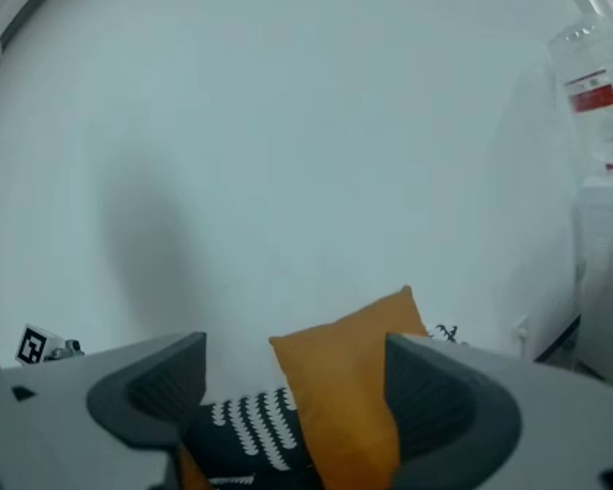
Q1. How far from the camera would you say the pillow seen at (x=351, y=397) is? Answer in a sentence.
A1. I'd say 17.6 in.

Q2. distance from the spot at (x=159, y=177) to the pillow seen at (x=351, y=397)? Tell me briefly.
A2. Approximately 28.0 in.

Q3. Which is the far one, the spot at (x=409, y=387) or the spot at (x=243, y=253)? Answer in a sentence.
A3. The spot at (x=243, y=253) sits farther back.

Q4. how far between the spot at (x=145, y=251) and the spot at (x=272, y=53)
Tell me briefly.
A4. Roughly 24.8 in.

